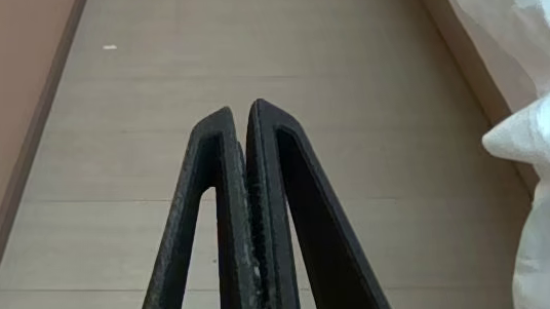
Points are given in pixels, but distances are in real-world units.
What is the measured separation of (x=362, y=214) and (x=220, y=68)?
508 mm

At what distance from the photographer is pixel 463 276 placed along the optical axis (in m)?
1.03

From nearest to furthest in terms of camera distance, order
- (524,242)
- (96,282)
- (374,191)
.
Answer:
(524,242), (96,282), (374,191)

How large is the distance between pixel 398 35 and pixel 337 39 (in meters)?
0.14

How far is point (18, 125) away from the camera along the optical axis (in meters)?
1.13

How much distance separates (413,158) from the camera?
124.3cm

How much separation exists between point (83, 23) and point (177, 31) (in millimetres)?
234

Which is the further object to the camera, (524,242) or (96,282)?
(96,282)

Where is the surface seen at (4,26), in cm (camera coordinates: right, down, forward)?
(-44.9, -21.3, 105.7)

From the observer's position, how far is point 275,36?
1.56 meters

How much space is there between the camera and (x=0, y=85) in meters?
1.03

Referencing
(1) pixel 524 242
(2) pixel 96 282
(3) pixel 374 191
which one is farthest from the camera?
(3) pixel 374 191

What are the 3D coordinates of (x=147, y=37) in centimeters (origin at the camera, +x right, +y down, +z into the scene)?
(-30.2, -27.4, 154.0)

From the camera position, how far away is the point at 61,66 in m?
1.41

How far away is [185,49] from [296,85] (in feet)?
0.92

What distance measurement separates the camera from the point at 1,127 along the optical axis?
3.378ft

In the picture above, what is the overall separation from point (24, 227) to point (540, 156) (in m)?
0.82

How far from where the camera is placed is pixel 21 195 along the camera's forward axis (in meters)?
1.10

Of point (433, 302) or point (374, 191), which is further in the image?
point (374, 191)

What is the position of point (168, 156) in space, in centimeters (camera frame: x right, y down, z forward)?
(-19.7, 0.4, 121.1)

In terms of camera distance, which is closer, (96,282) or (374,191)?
(96,282)

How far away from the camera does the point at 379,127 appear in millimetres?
1309

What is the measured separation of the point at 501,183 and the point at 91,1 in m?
1.07
